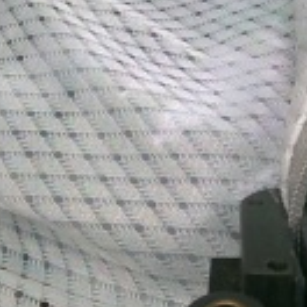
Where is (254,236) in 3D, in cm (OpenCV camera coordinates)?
(1.8, 1.4, 8.6)

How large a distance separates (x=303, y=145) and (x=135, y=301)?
5.7cm

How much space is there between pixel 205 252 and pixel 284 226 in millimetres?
32

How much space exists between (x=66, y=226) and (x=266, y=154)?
0.052 m

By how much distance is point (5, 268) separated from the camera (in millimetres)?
134

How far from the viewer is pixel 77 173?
0.130 m

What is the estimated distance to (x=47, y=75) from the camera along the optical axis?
15.0 cm

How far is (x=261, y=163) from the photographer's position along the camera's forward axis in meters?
0.123

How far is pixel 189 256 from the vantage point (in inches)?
4.67

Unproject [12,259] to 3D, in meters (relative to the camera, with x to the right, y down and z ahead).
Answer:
(-0.036, 0.028, 0.135)

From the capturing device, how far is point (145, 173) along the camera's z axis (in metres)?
0.126

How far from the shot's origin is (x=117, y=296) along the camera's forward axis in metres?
0.123

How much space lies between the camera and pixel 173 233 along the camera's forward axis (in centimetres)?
11.8

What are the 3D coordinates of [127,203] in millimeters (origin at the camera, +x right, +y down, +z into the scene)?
(-6, 12, 122)

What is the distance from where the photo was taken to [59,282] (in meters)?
0.127
